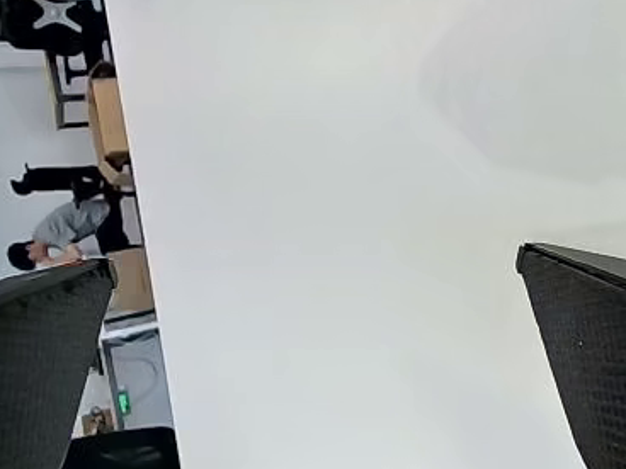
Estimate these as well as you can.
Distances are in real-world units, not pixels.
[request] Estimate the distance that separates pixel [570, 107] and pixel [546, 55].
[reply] 1.2 cm
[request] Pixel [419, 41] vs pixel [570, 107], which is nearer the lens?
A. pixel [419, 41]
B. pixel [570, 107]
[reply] B. pixel [570, 107]
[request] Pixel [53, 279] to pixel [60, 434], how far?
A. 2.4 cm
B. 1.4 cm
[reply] A. 2.4 cm
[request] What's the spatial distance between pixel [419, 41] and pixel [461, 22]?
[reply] 1.6 cm
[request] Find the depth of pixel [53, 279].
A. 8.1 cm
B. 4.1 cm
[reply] A. 8.1 cm
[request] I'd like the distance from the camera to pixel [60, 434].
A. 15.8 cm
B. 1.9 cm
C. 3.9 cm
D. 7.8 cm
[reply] D. 7.8 cm
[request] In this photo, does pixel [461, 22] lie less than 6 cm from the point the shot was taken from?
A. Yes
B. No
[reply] B. No
